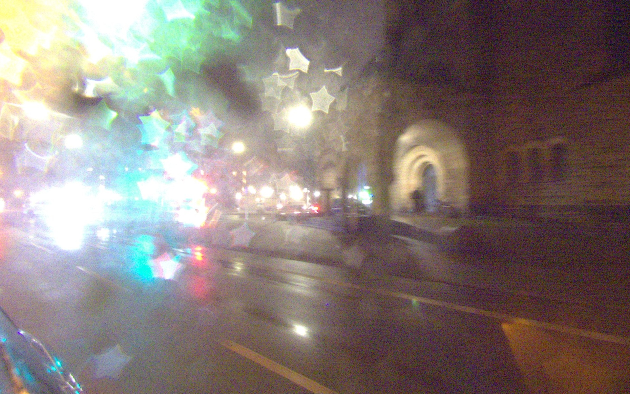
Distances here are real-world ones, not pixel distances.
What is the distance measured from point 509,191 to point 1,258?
19.8 metres

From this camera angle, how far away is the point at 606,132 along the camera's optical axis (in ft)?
41.6

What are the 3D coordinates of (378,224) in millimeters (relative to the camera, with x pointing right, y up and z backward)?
(2971, -1208, -14183)

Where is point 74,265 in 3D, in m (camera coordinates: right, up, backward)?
(-5.45, -1.55, -7.58)

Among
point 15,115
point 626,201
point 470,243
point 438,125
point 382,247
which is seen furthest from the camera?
point 15,115

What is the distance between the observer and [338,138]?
1798cm

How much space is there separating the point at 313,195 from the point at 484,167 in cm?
5644

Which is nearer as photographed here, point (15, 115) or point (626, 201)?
point (626, 201)

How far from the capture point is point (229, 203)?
70.8 m

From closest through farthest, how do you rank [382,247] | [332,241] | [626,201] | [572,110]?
[382,247] < [332,241] < [626,201] < [572,110]

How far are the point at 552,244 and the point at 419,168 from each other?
11.8 metres

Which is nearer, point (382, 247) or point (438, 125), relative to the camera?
point (382, 247)

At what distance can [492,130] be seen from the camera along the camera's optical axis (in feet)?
55.6

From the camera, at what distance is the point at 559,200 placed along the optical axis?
14.1m

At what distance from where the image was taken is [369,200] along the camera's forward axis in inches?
586

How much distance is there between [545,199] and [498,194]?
7.61ft

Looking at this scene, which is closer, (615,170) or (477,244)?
(477,244)

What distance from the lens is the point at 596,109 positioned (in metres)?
13.0

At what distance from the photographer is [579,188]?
13500 millimetres

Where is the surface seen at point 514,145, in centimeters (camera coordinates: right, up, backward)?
(1007, 239, -1613)

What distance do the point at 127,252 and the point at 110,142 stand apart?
53.3 metres

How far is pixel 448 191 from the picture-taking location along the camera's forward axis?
17.8 meters

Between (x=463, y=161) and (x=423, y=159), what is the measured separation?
3.48 meters
